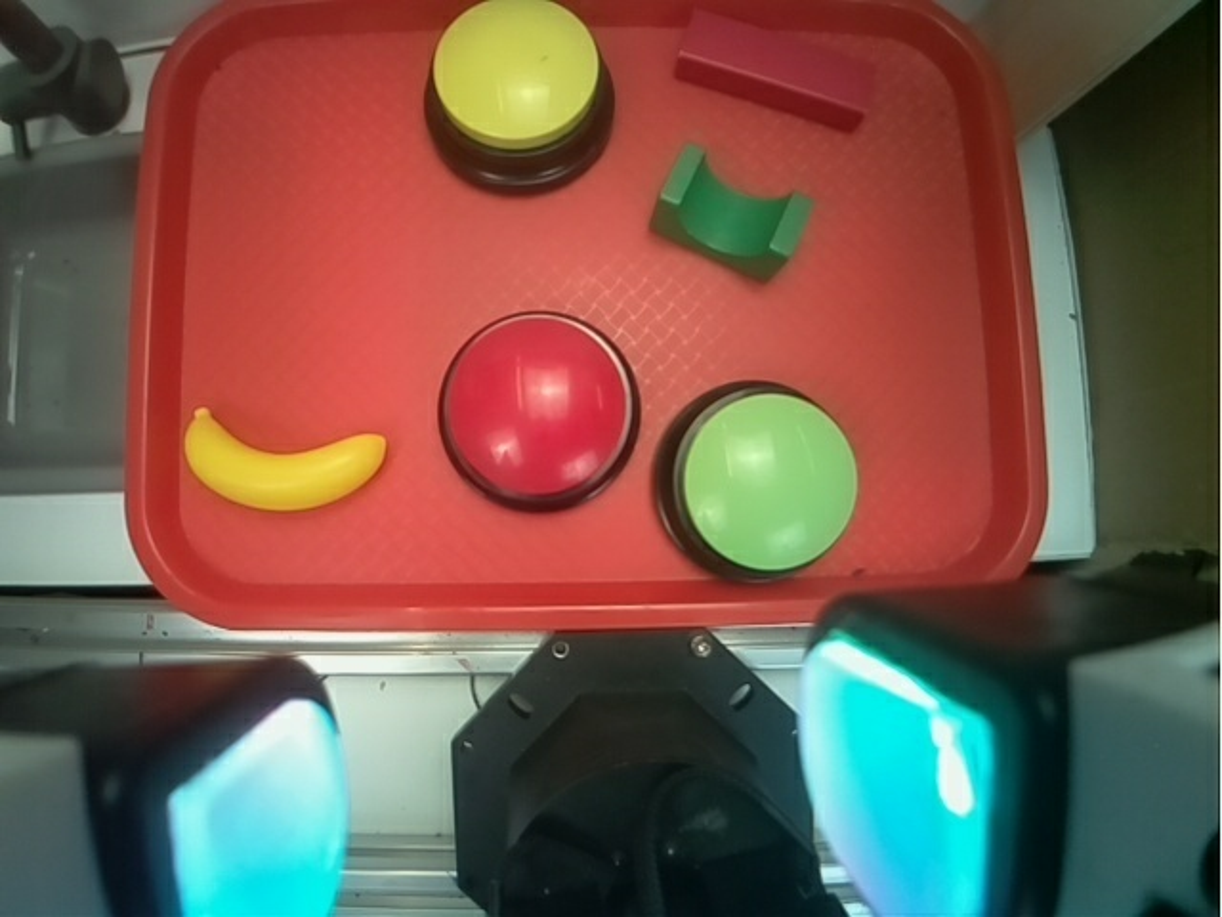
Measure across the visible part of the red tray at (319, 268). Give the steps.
Actual size ≈ 40.6 cm
Opposite edges: (134, 315), (1032, 315)
Apparent size = 1032 − 134 = 898 px
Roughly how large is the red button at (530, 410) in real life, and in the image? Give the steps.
Actual size ≈ 7.8 cm
Opposite edges: (442, 410), (636, 410)
Apparent size = 636 − 442 = 194 px
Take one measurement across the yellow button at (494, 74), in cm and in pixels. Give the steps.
Actual size ≈ 7.0 cm
Opposite edges: (434, 74), (596, 74)
Apparent size = 596 − 434 = 162 px
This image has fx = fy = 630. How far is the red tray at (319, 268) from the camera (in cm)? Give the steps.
Depth = focal length × actual size ÷ apparent size = 630 × 40.6 ÷ 898 = 28.5 cm
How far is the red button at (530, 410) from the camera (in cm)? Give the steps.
Depth = focal length × actual size ÷ apparent size = 630 × 7.8 ÷ 194 = 25.3 cm
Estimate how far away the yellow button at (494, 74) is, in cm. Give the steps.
Depth = focal length × actual size ÷ apparent size = 630 × 7.0 ÷ 162 = 27.2 cm
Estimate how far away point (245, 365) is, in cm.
27.8
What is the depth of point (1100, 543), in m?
0.290
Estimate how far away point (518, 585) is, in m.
0.278
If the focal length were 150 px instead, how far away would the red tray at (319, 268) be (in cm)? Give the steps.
Depth = focal length × actual size ÷ apparent size = 150 × 40.6 ÷ 898 = 6.8 cm
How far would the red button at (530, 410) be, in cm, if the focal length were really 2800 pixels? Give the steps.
Depth = focal length × actual size ÷ apparent size = 2800 × 7.8 ÷ 194 = 112.6 cm
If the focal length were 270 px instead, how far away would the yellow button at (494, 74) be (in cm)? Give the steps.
Depth = focal length × actual size ÷ apparent size = 270 × 7.0 ÷ 162 = 11.7 cm
